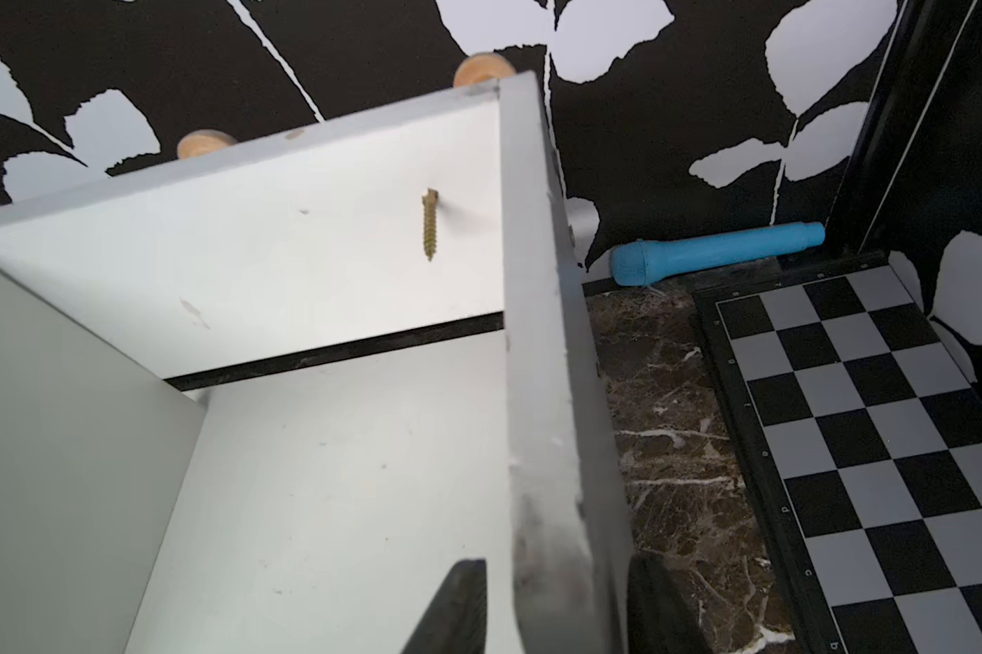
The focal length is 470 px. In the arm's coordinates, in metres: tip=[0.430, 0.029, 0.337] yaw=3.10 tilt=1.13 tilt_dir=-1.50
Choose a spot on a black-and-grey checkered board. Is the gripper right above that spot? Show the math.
Black-and-grey checkered board: at (903, 458)
Where the gripper would land: (552, 577)
Error right in the picture ≈ 0.199 m
Error up in the picture ≈ 0.115 m
Picture right, in the arm's axes = (cos(yaw), sin(yaw)) = (cos(3.10), sin(3.10)) = (-0.999, 0.042)
Picture up, in the arm's axes = (-sin(yaw), cos(yaw)) = (-0.042, -0.999)
Move = error right × picture right + error up × picture up = 0.199 × (-0.999, 0.042) + 0.115 × (-0.042, -0.999) = (-0.204, -0.107) m
Goal = tip + move = (0.430, 0.029) + (-0.204, -0.107) = (0.226, -0.078) m
Length of the move = √((-0.204)² + (-0.107)²) = 0.230 m
Lined up (within 0.02 m)? 0.230 ≥ 0.02, so no
